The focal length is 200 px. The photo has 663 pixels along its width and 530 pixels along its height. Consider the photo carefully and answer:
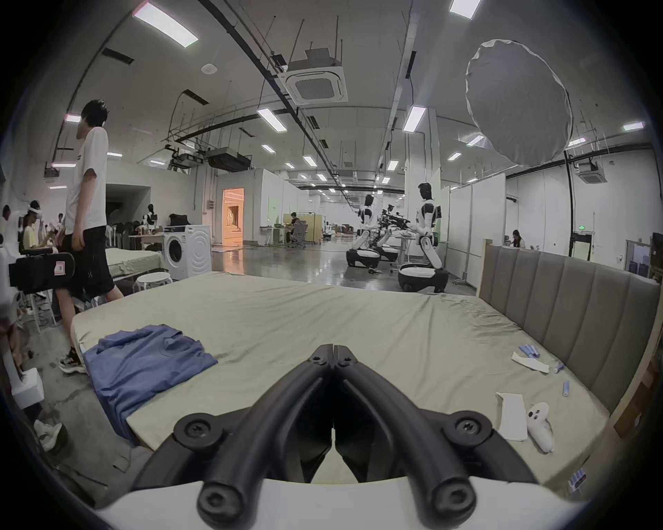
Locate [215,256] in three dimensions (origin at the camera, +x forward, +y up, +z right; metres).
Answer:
(5.252, 0.276, -3.478)

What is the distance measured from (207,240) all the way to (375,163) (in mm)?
7851

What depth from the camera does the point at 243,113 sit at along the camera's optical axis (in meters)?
5.194

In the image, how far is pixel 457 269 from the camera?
341.3cm

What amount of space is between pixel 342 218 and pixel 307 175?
8.485 ft

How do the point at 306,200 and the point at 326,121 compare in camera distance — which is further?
the point at 306,200

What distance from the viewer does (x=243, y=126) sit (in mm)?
6085

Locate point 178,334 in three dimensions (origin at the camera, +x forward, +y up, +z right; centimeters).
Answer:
(50.8, -23.4, -51.8)

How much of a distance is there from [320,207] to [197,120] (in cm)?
650.0

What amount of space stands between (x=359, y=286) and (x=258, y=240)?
5.679m

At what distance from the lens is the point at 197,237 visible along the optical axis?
2544mm

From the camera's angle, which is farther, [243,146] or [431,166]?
[243,146]

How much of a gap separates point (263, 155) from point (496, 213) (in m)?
8.709

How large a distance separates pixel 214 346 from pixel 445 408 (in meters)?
0.633

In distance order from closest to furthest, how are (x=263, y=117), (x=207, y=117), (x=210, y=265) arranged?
1. (x=210, y=265)
2. (x=263, y=117)
3. (x=207, y=117)

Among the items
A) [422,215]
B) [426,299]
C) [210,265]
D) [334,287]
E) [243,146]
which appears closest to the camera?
[426,299]

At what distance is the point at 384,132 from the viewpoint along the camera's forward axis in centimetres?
621.1

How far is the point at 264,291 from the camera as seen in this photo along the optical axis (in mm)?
1046

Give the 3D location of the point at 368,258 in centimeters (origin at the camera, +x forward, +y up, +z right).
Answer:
(407.4, 14.2, 78.5)

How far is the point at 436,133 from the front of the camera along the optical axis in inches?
196.73

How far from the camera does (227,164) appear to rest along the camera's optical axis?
6183 millimetres

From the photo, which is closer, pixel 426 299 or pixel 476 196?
pixel 426 299

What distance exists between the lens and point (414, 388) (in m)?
0.386
